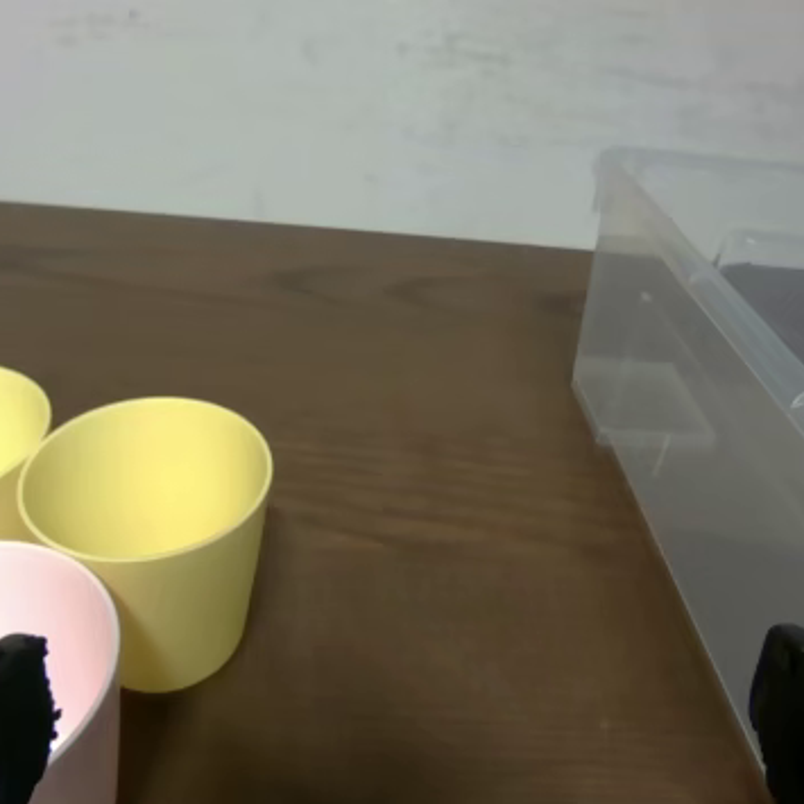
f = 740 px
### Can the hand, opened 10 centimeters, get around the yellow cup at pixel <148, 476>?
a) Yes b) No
a

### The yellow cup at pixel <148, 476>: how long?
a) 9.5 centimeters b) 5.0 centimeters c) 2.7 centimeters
a

